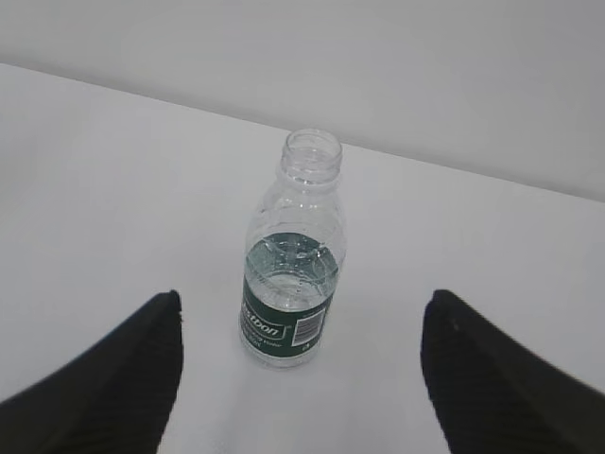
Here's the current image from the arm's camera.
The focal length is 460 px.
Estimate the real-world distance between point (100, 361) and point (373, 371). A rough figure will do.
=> The distance separating point (100, 361) and point (373, 371) is roughly 29 cm.
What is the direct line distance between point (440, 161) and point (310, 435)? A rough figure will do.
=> The real-world distance between point (440, 161) and point (310, 435) is approximately 38 cm.
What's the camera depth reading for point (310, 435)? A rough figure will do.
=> The camera sees point (310, 435) at a depth of 30 cm.
